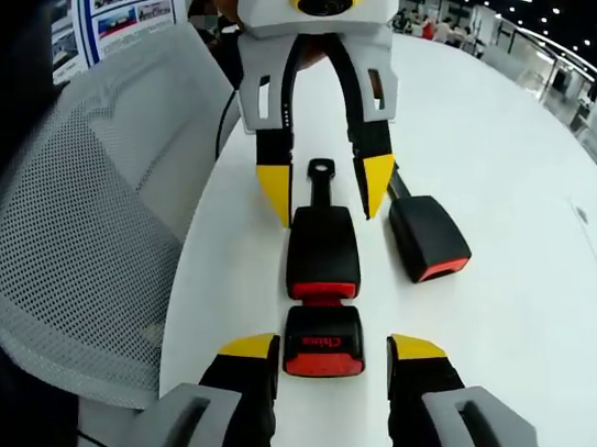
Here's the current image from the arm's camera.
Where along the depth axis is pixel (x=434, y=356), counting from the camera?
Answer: 7.1 cm
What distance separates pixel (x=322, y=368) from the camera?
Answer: 12.0 cm
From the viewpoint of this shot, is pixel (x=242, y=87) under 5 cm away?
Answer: no
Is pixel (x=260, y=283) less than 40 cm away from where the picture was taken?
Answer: yes
